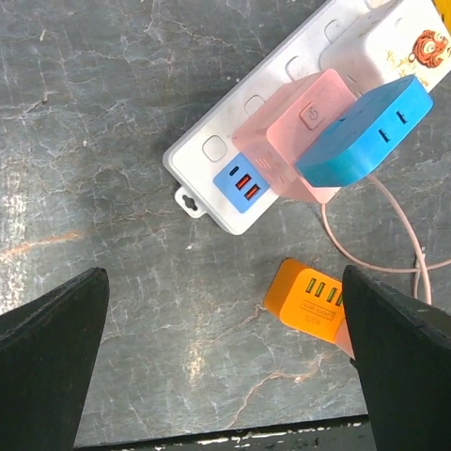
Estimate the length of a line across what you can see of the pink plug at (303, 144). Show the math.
Actual size ≈ 7.6 cm
Opposite edges: (267, 180), (354, 96)
Apparent size = √((354 - 267)² + (180 - 96)²) = 121 px
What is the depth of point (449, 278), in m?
0.41
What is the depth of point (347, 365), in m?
0.38
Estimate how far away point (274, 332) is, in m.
0.35
